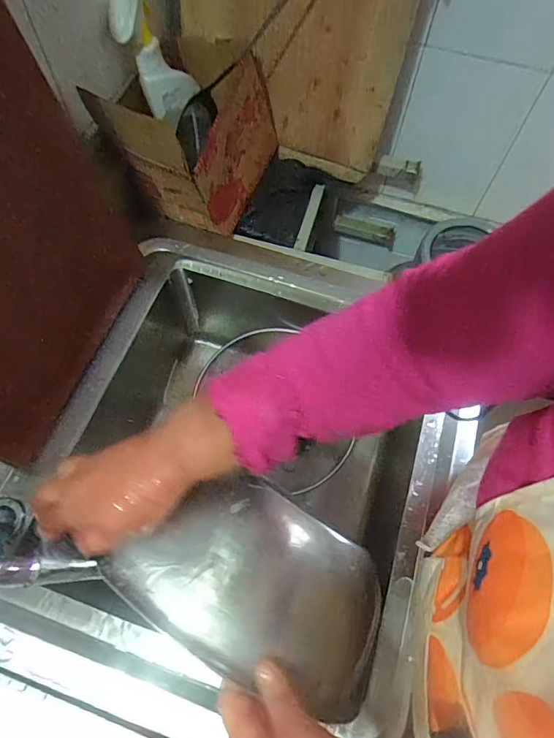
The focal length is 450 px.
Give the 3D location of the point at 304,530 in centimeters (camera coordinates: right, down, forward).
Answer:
(2.6, 15.6, 43.6)

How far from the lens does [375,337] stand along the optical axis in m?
0.32

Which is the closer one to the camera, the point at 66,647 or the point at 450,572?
the point at 450,572

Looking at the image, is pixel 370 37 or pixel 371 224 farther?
pixel 371 224

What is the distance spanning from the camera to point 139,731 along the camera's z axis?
16.97 inches

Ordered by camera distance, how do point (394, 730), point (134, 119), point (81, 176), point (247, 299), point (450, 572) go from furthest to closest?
point (247, 299) > point (81, 176) > point (134, 119) > point (394, 730) > point (450, 572)

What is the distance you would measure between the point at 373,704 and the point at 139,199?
68.3 centimetres

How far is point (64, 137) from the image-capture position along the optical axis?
1.817 feet

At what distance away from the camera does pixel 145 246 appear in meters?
0.68

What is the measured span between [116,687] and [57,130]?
0.62 m

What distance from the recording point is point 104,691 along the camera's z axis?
0.45 meters

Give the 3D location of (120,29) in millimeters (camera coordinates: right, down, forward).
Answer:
(-196, -424, 563)

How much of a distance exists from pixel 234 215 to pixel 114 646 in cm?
58.0

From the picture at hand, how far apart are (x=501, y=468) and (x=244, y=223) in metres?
0.60

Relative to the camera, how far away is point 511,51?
0.82 m

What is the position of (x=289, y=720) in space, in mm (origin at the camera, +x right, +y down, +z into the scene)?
(9, 237, 304)

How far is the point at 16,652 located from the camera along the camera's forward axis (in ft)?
1.49

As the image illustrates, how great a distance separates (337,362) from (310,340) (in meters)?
0.03

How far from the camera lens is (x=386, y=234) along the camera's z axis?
1.02 m

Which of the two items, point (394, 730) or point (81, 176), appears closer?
point (394, 730)

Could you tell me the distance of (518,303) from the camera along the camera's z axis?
0.833 feet

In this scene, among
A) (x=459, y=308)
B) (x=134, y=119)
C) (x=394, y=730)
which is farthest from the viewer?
(x=134, y=119)

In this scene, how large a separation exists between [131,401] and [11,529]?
0.29m
